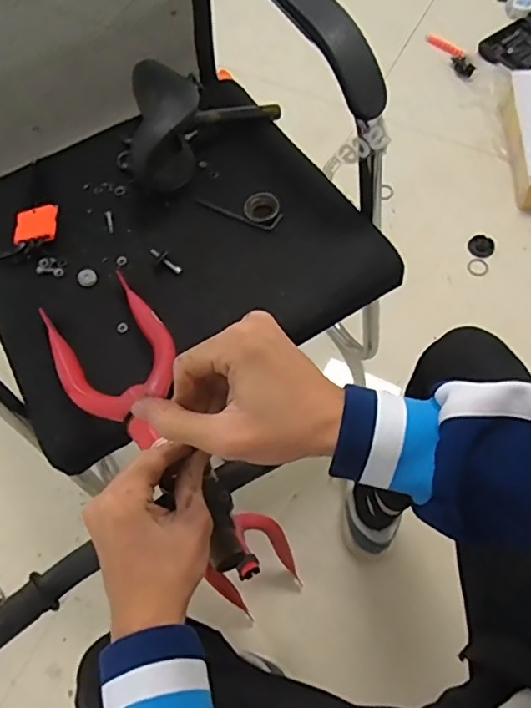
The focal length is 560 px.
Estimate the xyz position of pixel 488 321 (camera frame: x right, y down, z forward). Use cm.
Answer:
(47.2, -7.0, 118.4)

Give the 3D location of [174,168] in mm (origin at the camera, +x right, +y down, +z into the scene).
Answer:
(-122, -248, 745)

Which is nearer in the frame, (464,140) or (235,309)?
(235,309)

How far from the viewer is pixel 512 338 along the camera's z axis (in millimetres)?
1172

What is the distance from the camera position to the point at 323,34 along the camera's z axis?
1.876 ft

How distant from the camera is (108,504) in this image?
0.341 m

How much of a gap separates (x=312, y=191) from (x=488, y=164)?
0.766 m

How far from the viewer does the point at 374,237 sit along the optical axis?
705 millimetres

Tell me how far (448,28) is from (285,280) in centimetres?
131.6

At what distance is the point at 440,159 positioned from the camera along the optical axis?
1.315 meters

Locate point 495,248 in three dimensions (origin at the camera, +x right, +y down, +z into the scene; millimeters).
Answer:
(501, -230, 1213)

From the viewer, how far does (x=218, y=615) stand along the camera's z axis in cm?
92.0

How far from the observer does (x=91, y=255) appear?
2.306 feet

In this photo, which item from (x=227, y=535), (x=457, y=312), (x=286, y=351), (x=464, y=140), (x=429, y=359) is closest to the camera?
(x=286, y=351)

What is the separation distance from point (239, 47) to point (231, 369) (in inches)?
53.25

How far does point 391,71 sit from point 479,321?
0.722 metres

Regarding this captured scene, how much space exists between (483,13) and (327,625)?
1.591 meters

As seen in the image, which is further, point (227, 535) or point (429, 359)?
point (429, 359)

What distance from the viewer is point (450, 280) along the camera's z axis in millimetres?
1198

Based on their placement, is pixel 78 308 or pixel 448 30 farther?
pixel 448 30

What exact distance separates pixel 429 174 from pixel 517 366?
2.795 feet

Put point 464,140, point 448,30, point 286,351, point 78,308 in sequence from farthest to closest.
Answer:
point 448,30, point 464,140, point 78,308, point 286,351

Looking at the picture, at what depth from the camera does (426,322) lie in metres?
1.240
